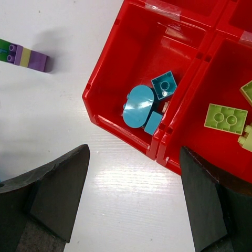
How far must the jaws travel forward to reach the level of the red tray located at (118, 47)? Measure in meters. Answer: About 0.167 m
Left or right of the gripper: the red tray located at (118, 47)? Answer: Left
